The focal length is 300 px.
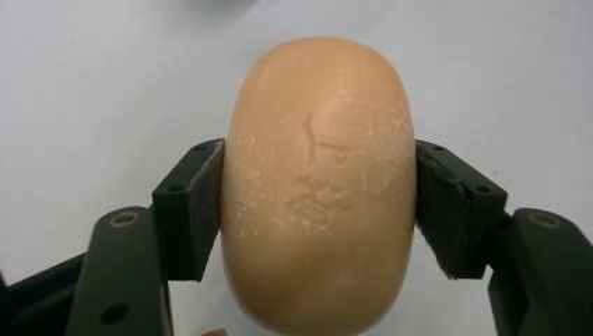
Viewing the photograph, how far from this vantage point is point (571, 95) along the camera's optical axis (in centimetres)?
18.5

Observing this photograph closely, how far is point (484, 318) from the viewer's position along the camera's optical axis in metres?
0.157

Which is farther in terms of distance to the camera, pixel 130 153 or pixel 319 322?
pixel 130 153

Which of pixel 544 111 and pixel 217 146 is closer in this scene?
pixel 217 146

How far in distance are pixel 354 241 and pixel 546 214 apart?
0.046 meters

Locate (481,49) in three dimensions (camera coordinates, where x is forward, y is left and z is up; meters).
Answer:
(0.189, -0.117, 0.074)

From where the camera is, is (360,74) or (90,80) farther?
(90,80)

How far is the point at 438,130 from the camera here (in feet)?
0.583

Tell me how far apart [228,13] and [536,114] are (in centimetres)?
19.9

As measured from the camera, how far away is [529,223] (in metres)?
0.068

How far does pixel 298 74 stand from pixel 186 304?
0.424 ft

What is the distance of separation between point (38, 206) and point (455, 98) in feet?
0.800

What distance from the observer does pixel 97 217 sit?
0.528 feet

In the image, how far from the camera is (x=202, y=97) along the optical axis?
177mm

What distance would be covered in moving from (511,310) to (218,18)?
0.651 ft

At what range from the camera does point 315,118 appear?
8.3 cm

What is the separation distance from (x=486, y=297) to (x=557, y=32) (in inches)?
6.74

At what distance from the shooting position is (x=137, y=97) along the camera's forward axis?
0.176 meters

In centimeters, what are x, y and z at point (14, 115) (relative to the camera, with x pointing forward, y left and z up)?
(17.0, 15.9, 2.9)

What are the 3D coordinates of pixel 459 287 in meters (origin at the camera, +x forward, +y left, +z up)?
(0.160, -0.088, -0.064)

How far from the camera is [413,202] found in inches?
3.66
